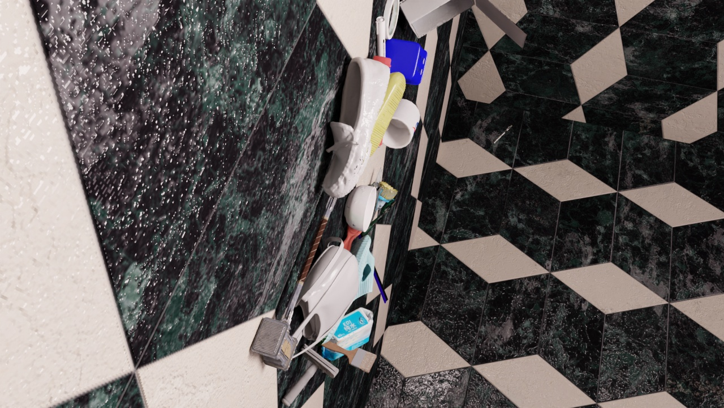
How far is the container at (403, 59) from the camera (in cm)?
119.2
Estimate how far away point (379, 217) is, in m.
1.458
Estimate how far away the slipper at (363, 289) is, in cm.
116.7
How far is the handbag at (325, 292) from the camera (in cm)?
98.9
